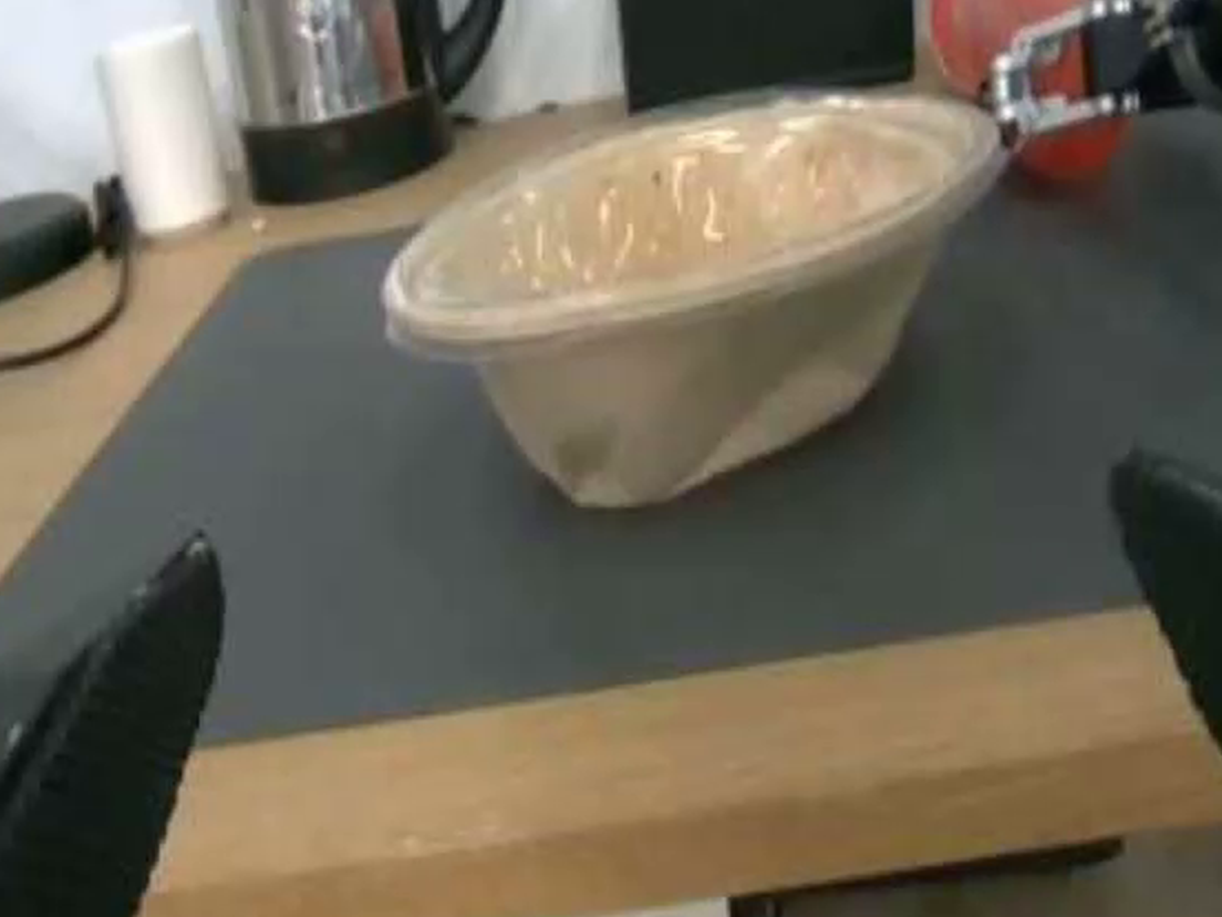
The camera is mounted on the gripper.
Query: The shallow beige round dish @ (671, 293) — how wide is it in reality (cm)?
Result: 17 cm.
